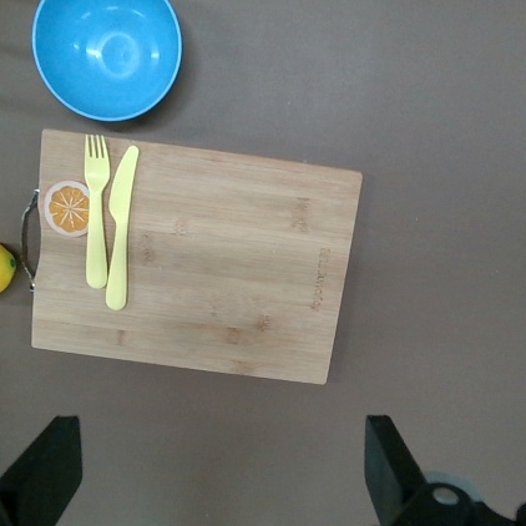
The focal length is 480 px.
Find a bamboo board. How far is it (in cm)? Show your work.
Location: (226, 263)
Endpoints: (40, 238), (344, 278)
Size in pixels = √((344 − 40)² + (278 − 238)²) = 307 px
Real size ≈ 32.3 cm
Depth = focal length × real size / size in pixels = 480 × 32.3 / 307 = 50.5 cm
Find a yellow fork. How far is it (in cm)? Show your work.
Location: (97, 212)
Endpoints: (96, 136), (99, 288)
Size in pixels = √((99 − 96)² + (288 − 136)²) = 152 px
Real size ≈ 15.8 cm
Depth = focal length × real size / size in pixels = 480 × 15.8 / 152 = 49.9 cm
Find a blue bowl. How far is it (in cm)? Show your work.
Location: (107, 38)
Endpoints: (33, 42), (181, 42)
Size in pixels = 181 − 33 = 148 px
Real size ≈ 13.4 cm
Depth = focal length × real size / size in pixels = 480 × 13.4 / 148 = 43.5 cm
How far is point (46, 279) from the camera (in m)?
0.51
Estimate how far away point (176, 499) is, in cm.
57.7
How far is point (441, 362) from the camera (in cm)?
54.9
